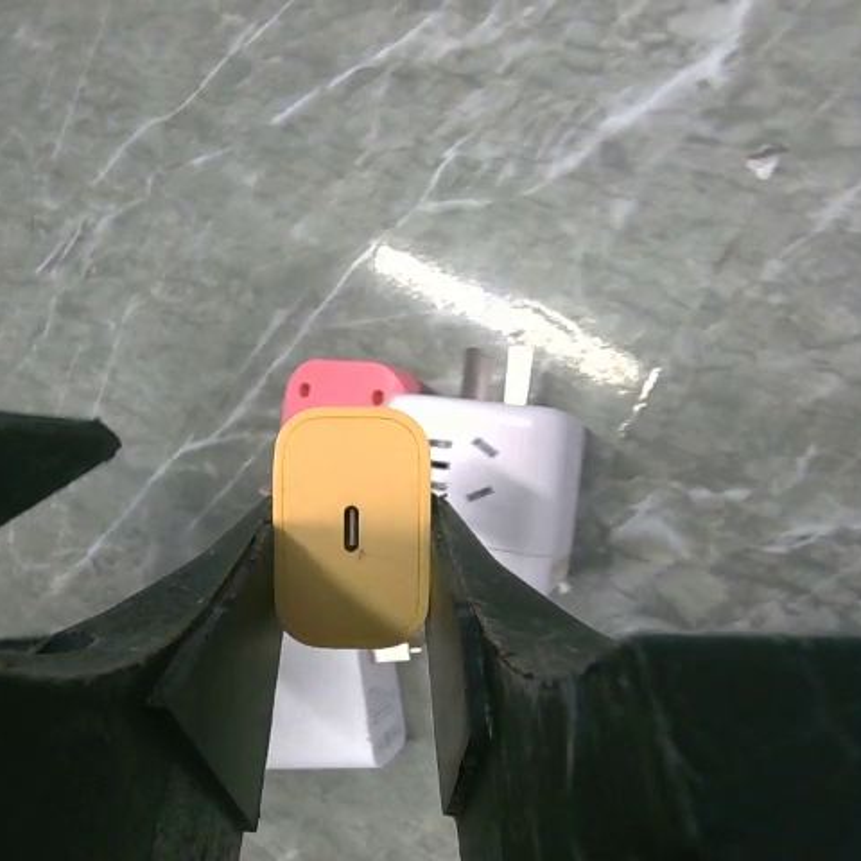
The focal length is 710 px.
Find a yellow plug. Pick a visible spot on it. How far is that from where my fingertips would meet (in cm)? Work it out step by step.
Where the fingertips would meet: at (353, 514), depth ≈ 14.9 cm
Yellow plug: at (352, 467), depth ≈ 12.3 cm
Forward = object depth - fingertip depth = 12.3 - 14.9 = -2.6 cm
Right of the fingertips ≈ 0.1 cm
Down from the fingertips ≈ -1.1 cm
Straight-line distance = √(forward² + right² + down²) = √((-2.6)² + 0.1² + (-1.1)²) = 2.8 cm
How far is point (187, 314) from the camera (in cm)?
32.2
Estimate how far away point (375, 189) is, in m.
0.289
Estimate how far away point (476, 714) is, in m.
0.074
